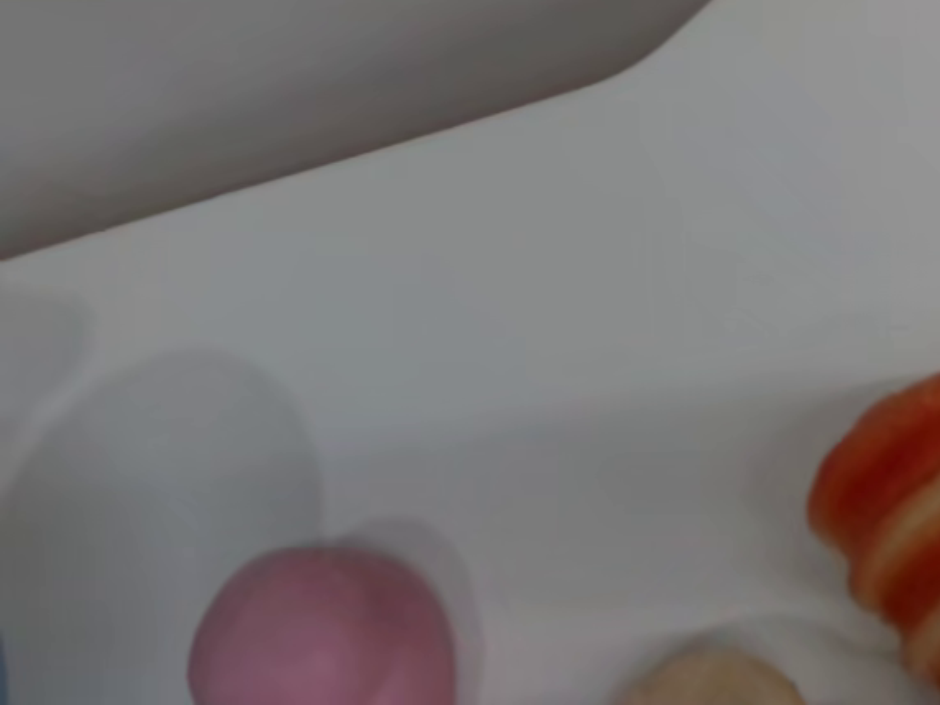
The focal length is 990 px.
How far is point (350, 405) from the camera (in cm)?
30.7
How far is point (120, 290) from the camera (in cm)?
37.2
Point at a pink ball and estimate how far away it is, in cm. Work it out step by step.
Position in the image: (313, 626)
Endpoints: (199, 626), (447, 626)
Apparent size = 447 - 199 = 248 px
Physical size: about 6.0 cm
Distance = focal length * physical size / apparent size = 990 * 6.0 / 248 = 24.0 cm
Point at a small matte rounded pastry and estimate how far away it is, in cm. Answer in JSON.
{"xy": [702, 676], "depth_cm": 22.5}
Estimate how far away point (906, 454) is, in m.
0.199
